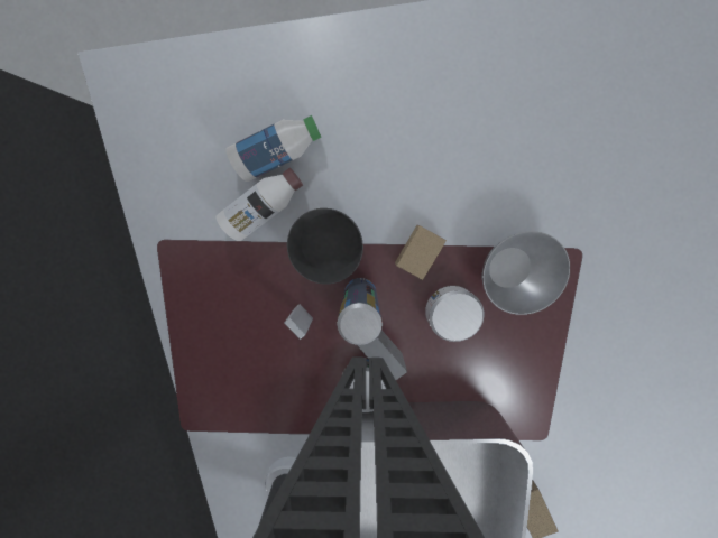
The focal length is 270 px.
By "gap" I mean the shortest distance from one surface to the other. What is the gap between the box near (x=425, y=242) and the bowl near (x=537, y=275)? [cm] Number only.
6.2
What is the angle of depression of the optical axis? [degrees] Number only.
78
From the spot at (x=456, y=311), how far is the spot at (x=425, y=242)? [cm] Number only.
11.6
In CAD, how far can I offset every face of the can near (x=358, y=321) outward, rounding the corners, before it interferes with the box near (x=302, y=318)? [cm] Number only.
6.6
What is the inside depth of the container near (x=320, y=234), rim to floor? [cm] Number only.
5.3
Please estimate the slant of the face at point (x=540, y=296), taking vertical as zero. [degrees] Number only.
30
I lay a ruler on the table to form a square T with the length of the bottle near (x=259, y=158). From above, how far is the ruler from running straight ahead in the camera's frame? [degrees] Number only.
24
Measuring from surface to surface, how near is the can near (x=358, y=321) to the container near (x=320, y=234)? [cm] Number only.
1.7
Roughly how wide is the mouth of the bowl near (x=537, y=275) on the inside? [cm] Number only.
12.1
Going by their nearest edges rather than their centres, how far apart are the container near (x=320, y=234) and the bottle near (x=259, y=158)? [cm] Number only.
7.8
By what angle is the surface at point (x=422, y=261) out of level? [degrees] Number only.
0
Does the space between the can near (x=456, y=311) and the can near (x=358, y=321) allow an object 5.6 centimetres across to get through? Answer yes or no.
yes
